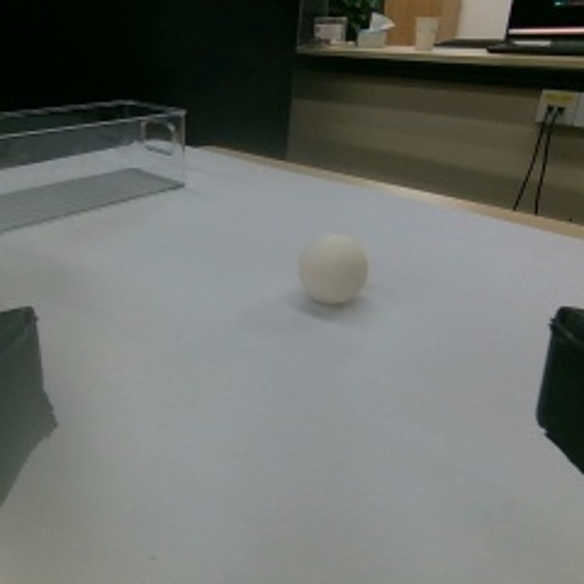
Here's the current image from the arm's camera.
Query: Judging by the image, how wide do you think the white ball located at 334,261 is?
A) 163 millimeters
B) 36 millimeters
C) 76 millimeters
Result: B) 36 millimeters
